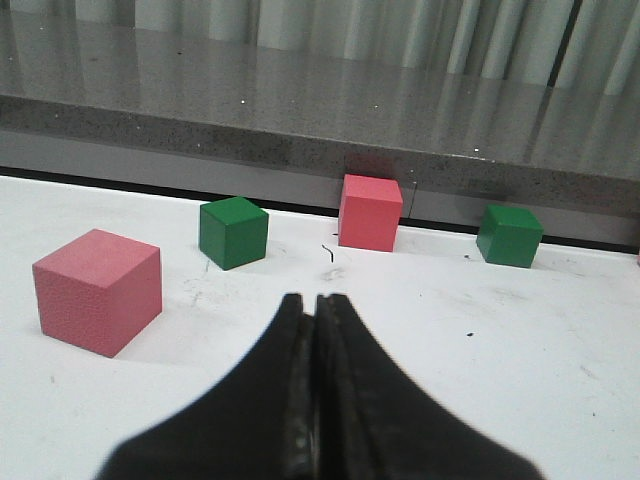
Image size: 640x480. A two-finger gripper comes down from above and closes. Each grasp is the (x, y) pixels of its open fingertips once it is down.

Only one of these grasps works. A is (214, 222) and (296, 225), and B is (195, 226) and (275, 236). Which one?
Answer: B

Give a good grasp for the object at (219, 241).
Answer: [[189, 232], [276, 236]]

